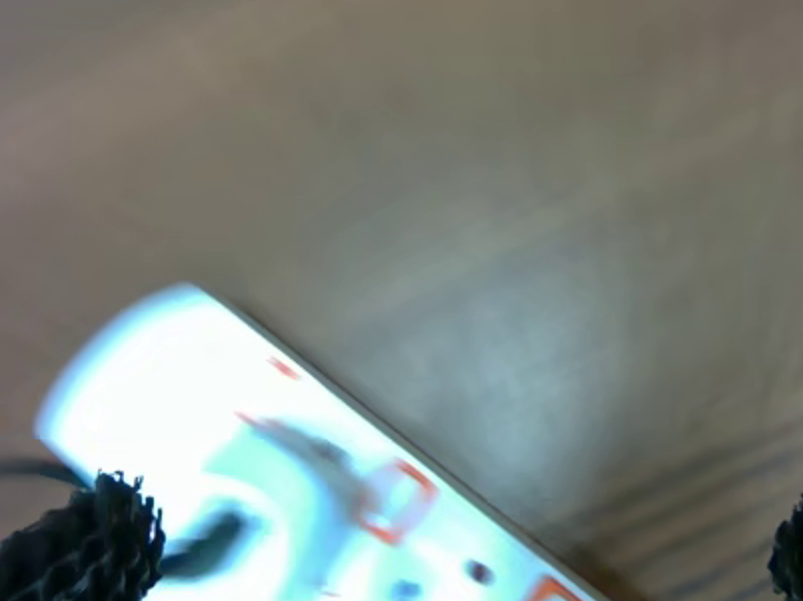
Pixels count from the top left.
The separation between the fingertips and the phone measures 0.102 meters.
